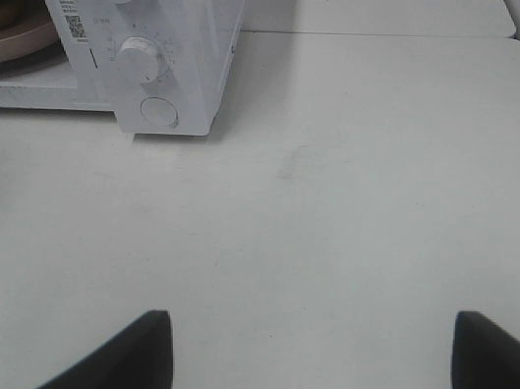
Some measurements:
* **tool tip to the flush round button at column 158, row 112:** 16.9 inches
